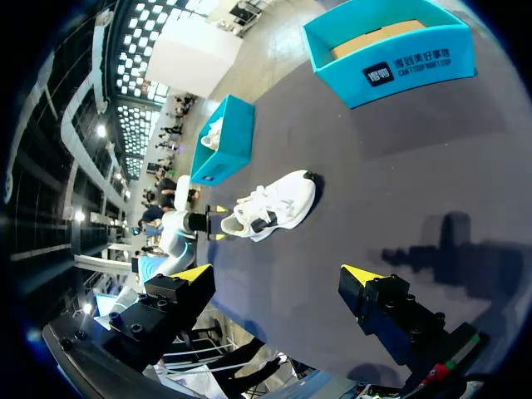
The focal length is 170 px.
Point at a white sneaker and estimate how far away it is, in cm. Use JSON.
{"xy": [281, 204], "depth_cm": 37.1}
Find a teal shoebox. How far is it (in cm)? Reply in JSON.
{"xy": [213, 166], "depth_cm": 66.1}
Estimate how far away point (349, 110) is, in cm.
35.2
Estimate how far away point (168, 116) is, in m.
6.021
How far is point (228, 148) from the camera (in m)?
0.584
